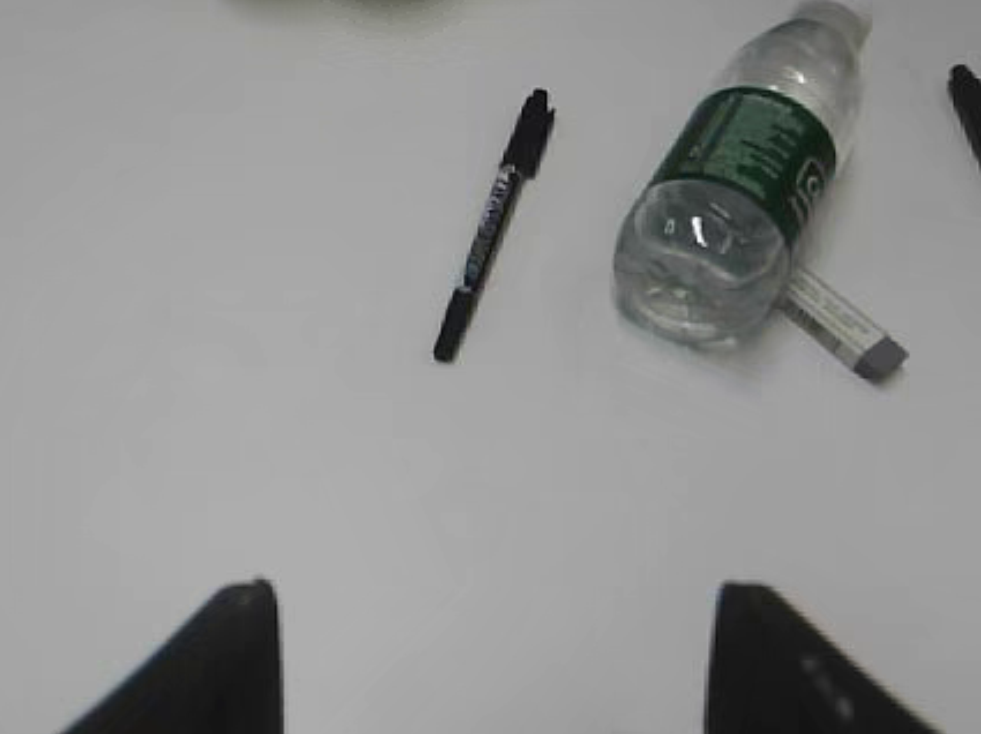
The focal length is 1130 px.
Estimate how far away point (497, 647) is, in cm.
35.6
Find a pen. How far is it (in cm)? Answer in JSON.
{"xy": [970, 102], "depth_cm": 48.5}
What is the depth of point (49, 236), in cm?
44.5
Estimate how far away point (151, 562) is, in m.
0.369
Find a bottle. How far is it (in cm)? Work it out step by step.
Location: (705, 252)
Edge pixels: (687, 128), (822, 192)
Size in the image = √((822 − 687)² + (192 − 128)²) = 149 px
Physical size ≈ 5.4 cm
Depth = focal length × physical size / size in the image = 1130 × 5.4 / 149 = 41.0 cm
